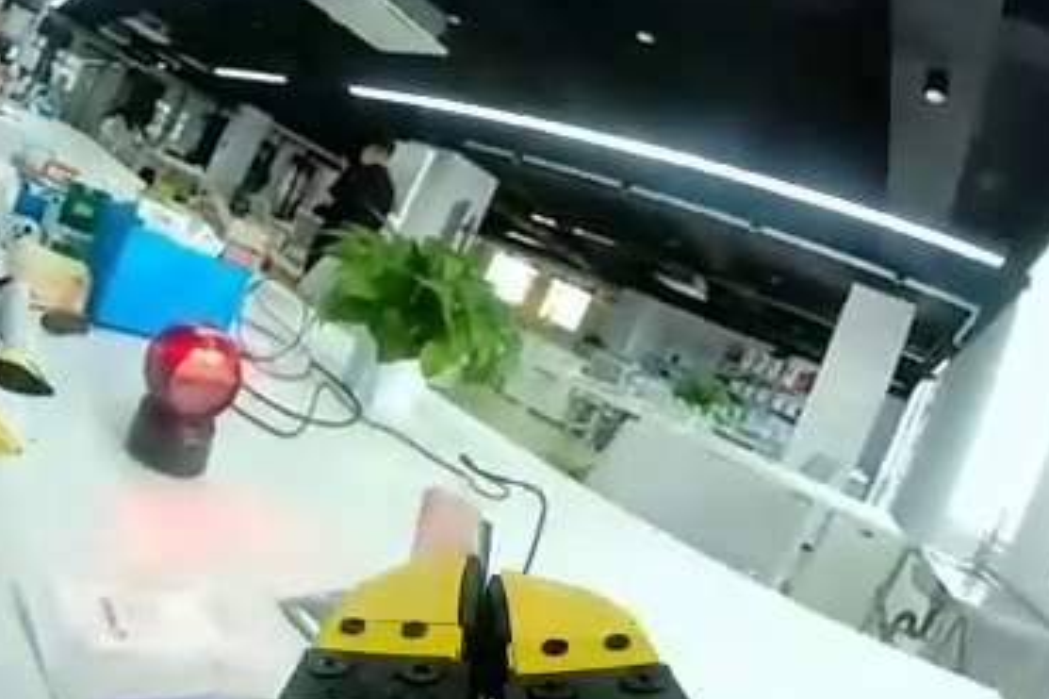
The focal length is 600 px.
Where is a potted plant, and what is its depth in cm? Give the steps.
Location: (408, 301)
Edges: (394, 235), (438, 378)
Size in pixels = √((438 - 394)² + (378 - 235)²) = 150 px
Actual size ≈ 24.2 cm
Distance from the camera = focal length · actual size / size in pixels = 600 · 24.2 / 150 = 96.8 cm
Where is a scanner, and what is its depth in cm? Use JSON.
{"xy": [182, 386], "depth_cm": 45.1}
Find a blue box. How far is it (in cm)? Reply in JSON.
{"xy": [154, 273], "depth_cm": 69.9}
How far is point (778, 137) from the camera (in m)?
3.437
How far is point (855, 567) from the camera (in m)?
2.232
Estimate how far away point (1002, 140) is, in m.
2.205
